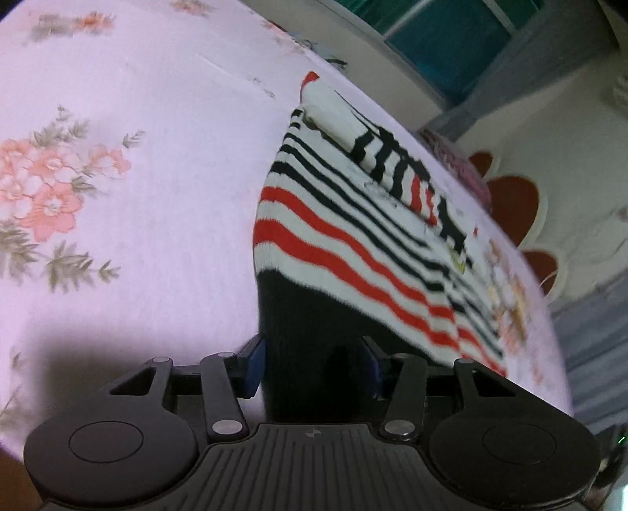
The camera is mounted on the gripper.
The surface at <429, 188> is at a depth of 51.7 centimeters.
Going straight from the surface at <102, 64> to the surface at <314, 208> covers 23.0 centimeters.
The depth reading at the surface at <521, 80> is 143.9 centimeters.
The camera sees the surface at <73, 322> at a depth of 8.8 centimeters.
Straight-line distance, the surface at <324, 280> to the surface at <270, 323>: 5.5 centimeters.
